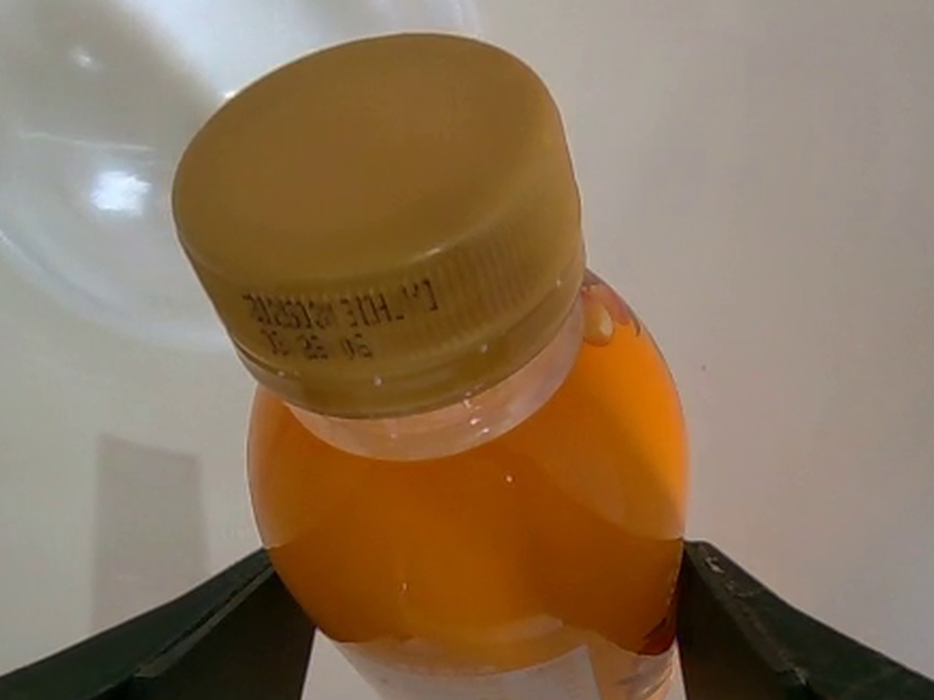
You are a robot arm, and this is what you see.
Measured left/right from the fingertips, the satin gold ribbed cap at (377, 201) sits 9 millimeters left.
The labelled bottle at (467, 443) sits 54 millimeters from the gripper's fingertips.
